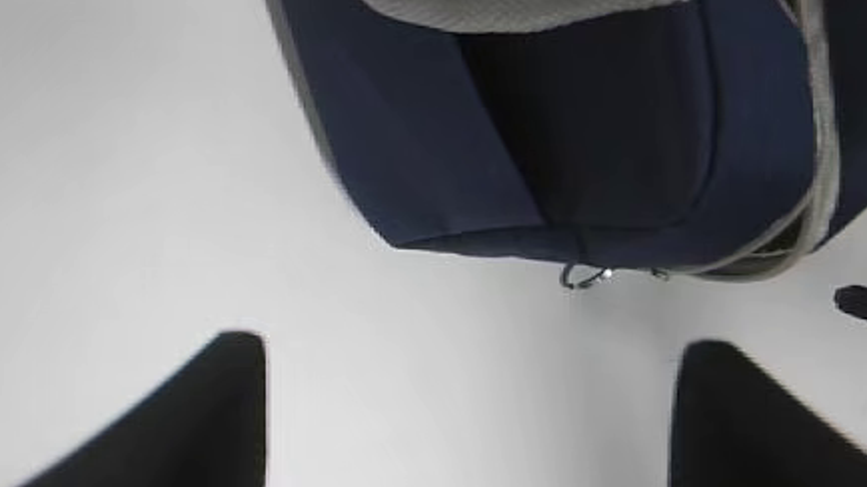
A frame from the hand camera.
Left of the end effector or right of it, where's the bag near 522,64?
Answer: right
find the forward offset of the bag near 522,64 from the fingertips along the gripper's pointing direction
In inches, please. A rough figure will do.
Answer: around 5 in
